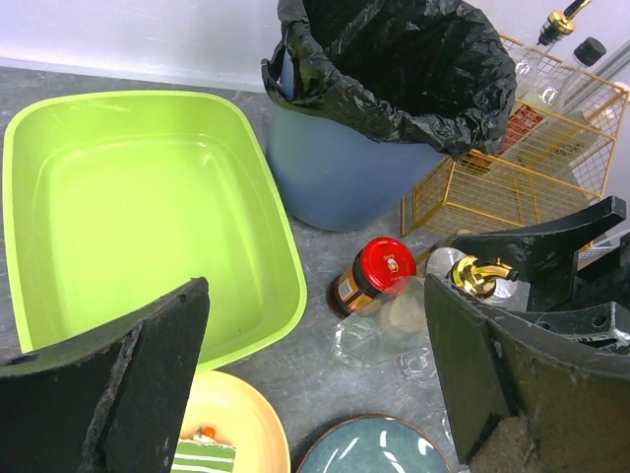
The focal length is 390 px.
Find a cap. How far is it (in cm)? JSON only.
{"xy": [592, 49], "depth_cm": 48.9}
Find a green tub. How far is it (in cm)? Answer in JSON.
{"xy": [139, 192], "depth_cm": 51.4}
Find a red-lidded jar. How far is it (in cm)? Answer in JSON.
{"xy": [386, 261], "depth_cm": 42.9}
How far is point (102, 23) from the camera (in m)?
0.55
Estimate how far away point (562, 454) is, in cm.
6.7
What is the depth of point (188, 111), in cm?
53.4
